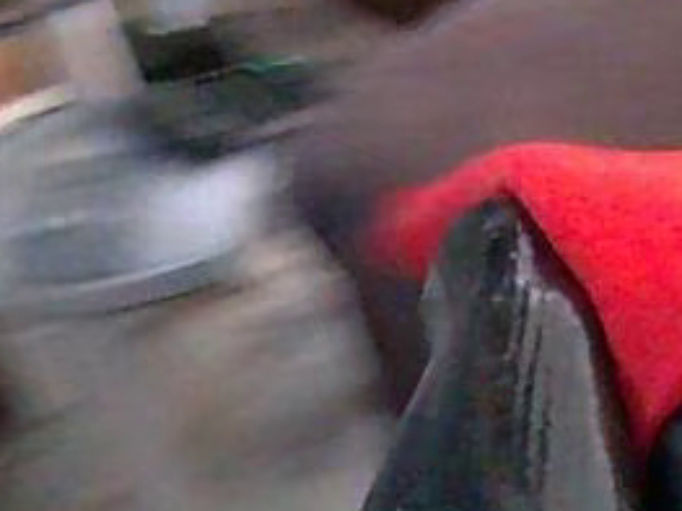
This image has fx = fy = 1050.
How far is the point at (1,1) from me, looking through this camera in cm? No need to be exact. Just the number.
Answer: 69
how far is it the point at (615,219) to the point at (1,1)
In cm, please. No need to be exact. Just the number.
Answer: 68
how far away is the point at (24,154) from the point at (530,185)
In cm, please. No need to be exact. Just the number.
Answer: 88
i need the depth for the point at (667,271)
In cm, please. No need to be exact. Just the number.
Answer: 7
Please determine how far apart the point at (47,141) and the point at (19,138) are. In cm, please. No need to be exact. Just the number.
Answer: 2
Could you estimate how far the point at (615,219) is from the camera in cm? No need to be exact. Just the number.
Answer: 7
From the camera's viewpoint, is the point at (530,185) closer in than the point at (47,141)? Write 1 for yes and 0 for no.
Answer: 1
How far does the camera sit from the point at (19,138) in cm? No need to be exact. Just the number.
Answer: 91
